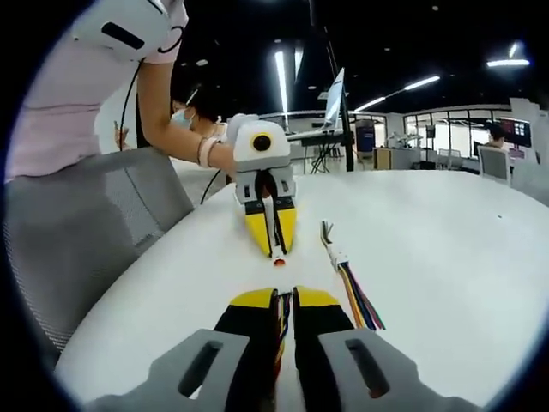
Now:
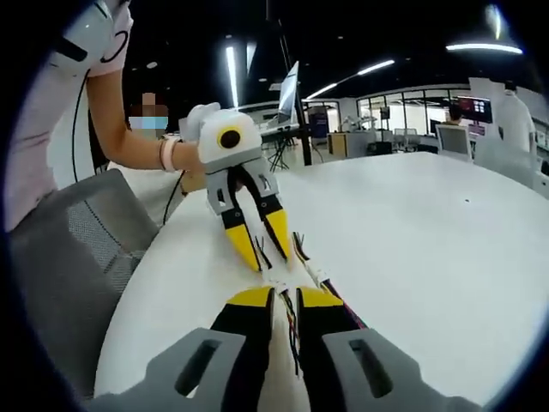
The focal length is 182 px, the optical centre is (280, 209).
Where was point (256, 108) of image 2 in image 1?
[304, 115]
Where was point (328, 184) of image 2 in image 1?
[364, 189]
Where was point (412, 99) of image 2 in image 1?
[457, 120]
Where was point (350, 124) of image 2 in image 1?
[396, 140]
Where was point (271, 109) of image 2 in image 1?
[319, 118]
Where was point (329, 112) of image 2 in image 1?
[377, 126]
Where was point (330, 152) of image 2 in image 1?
[375, 166]
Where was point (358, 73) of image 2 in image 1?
[405, 88]
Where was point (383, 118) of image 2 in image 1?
[428, 136]
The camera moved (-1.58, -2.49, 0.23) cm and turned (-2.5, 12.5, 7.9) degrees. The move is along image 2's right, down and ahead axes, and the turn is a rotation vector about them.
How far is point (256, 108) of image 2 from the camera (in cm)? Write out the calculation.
Same point in image 1: (304, 115)
Lens distortion: too large to triangulate
Depth ≈ 520.6 cm
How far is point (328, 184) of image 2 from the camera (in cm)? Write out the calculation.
Same point in image 1: (364, 189)
Lens distortion: too large to triangulate
Depth ≈ 42.4 cm
